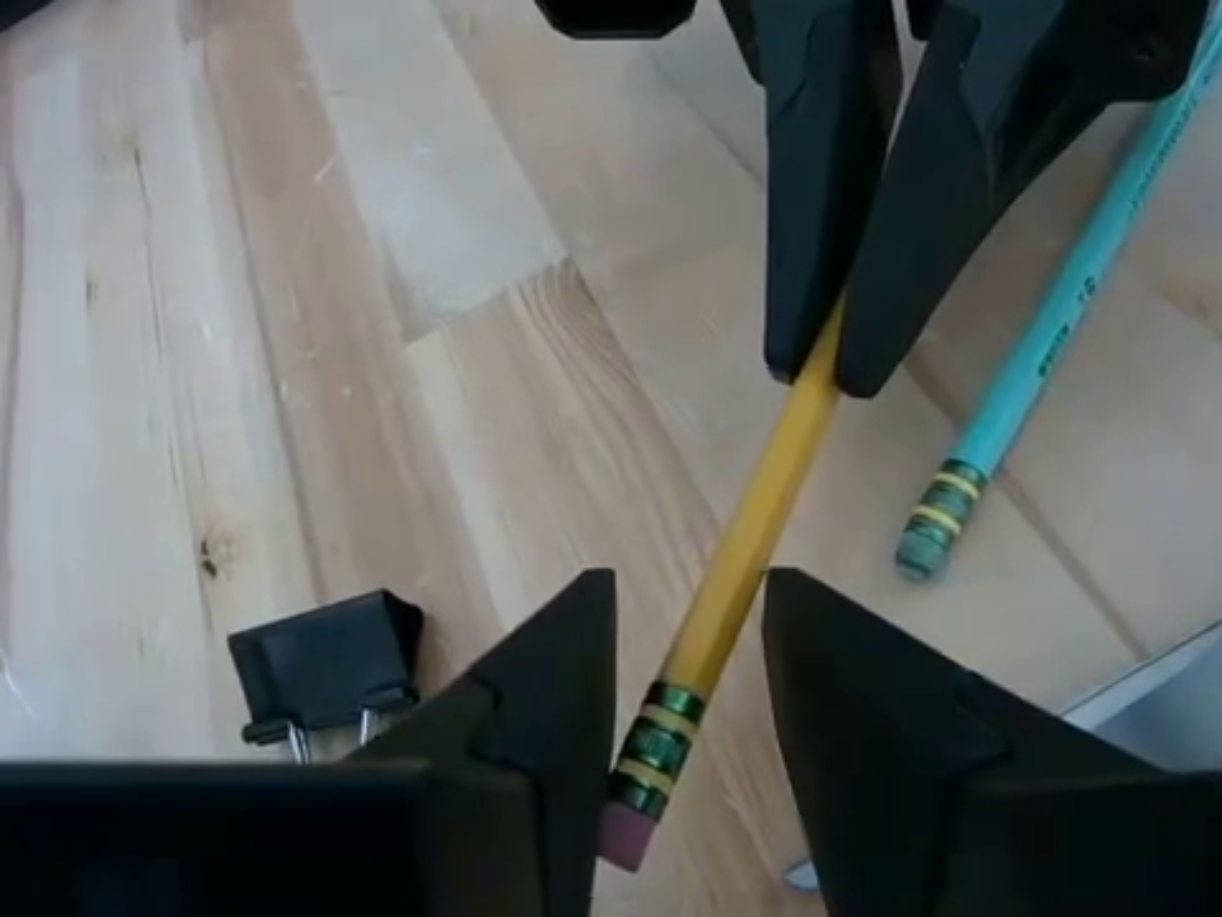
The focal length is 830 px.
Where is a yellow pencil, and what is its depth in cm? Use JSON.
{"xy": [744, 551], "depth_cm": 10.7}
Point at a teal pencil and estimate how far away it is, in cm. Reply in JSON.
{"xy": [1075, 281], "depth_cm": 14.6}
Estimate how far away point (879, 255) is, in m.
0.12
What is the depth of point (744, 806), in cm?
12.7
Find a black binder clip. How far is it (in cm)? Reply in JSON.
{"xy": [332, 668], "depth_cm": 14.7}
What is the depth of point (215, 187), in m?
0.25
